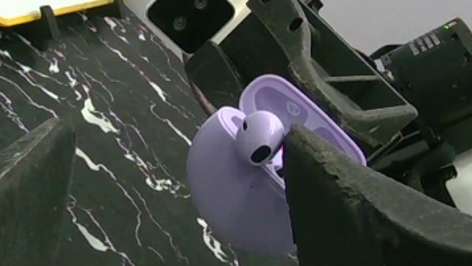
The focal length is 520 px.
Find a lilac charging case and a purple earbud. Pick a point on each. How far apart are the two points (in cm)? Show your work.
Lilac charging case: at (238, 197), depth ≈ 15.9 cm
Purple earbud: at (259, 139), depth ≈ 15.4 cm
Offset across the image ≈ 1.9 cm
Depth offset = 15.9 − 15.4 = 0.5 cm
Total distance = √(offset across the image² + depth offset²) = √(1.9² + 0.5²) = 2.0 cm
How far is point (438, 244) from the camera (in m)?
0.066
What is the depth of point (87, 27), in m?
0.579
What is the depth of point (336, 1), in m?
0.642
